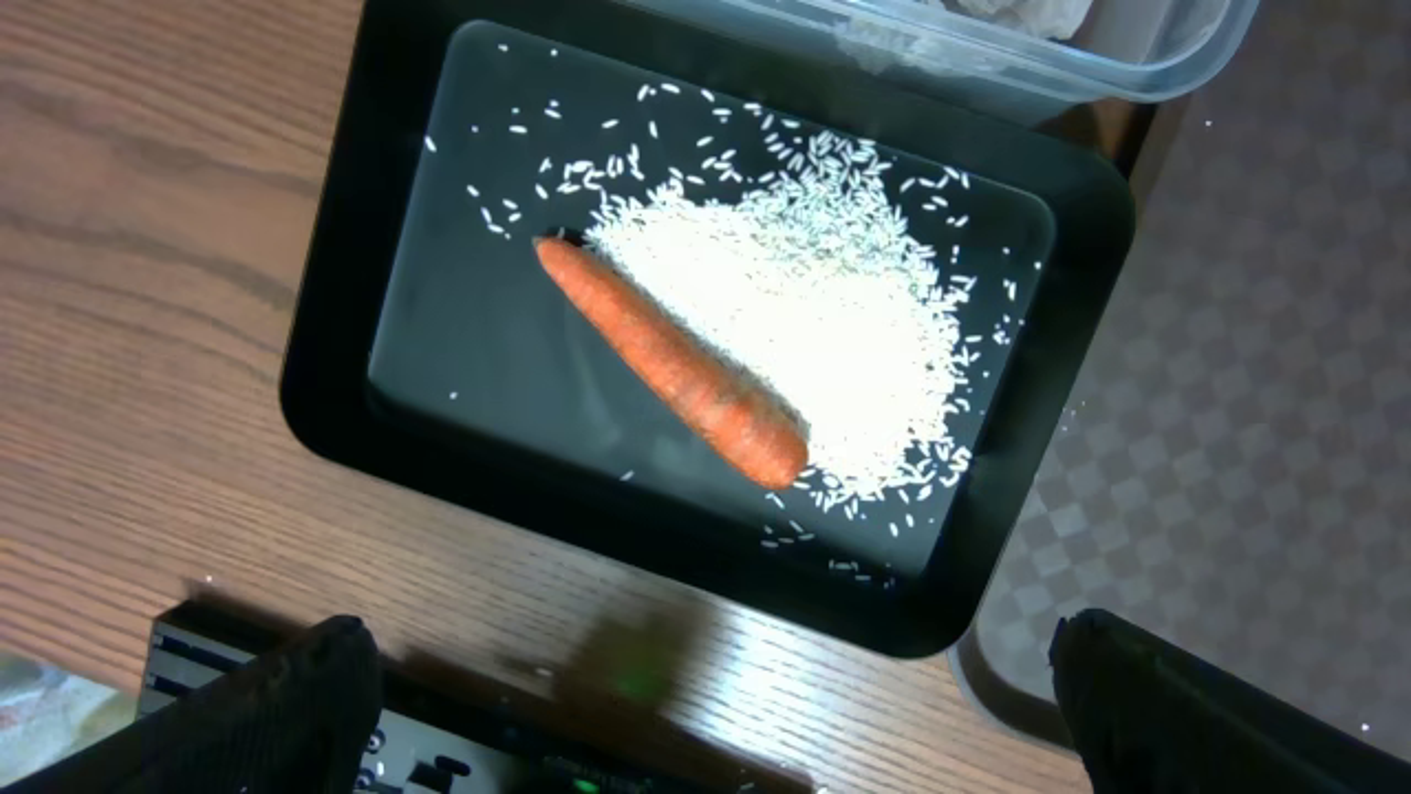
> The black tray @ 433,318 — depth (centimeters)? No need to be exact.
Looks like 30 cm.
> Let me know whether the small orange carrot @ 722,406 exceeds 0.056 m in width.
no
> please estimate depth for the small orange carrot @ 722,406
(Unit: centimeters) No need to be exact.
The small orange carrot @ 722,406 sits about 27 cm away.
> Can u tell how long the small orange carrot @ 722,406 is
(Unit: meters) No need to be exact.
I'd say 0.14 m.
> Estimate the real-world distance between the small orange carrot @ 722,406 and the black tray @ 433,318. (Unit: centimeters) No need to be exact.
Roughly 13 cm.
